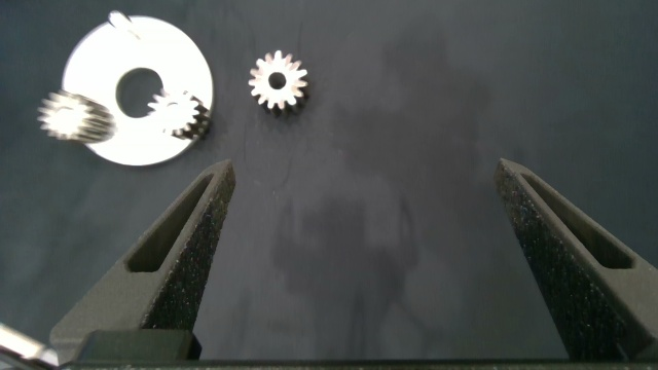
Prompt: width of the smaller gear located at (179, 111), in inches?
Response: 1.9 in

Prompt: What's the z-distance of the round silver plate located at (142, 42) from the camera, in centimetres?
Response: 31.1 cm

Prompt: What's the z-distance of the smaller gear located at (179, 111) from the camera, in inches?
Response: 11.1 in

